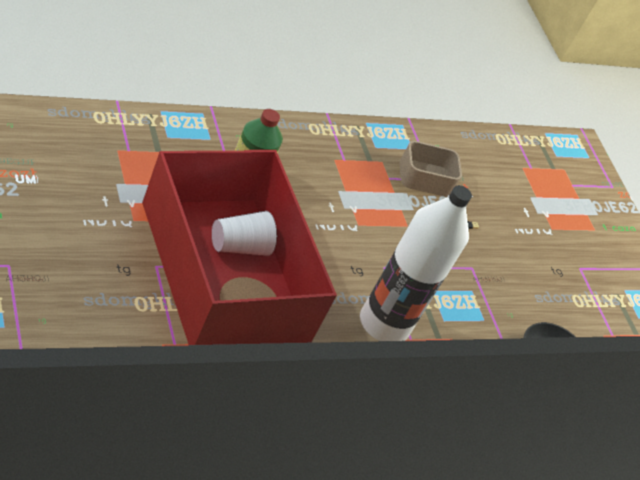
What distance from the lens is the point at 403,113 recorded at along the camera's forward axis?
3.47 m

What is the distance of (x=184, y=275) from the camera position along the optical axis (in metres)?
1.94

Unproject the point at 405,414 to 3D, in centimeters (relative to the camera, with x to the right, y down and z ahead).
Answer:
(9.0, 18.3, 135.9)

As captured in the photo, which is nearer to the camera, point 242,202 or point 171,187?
point 171,187

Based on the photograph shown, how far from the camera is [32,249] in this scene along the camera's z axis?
1.96 meters

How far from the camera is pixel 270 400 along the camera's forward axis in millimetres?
1265

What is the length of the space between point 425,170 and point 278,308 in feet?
1.91

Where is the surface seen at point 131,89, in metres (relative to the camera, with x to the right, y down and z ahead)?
(-0.462, -0.369, 3.178)

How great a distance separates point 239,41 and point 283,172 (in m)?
1.44

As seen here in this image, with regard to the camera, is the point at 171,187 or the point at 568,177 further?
the point at 568,177

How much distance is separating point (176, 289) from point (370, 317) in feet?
1.03

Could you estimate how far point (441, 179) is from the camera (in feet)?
7.61

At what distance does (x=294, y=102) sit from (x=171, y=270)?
1.43m

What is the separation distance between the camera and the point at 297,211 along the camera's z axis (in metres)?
2.03

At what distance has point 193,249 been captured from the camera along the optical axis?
6.232ft

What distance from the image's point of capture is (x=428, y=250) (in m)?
1.91

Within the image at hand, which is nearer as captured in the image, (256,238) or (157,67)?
(256,238)
